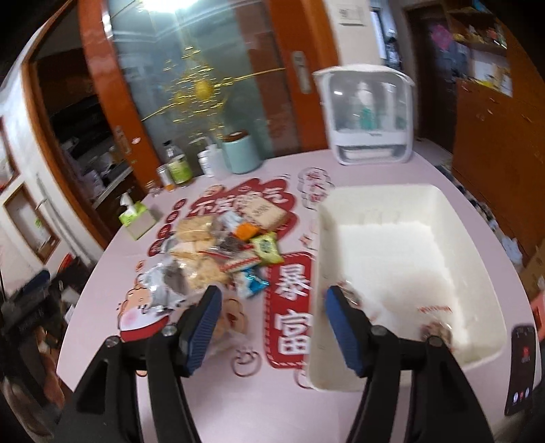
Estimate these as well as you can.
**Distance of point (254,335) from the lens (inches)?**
11 in

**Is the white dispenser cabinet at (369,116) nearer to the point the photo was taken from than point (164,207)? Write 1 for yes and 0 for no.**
1

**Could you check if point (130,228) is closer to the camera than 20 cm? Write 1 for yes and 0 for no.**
0

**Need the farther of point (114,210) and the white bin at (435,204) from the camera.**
Point (114,210)

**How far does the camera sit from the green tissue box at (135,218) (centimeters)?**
54 cm

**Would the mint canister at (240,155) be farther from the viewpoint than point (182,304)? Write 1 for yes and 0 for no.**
1

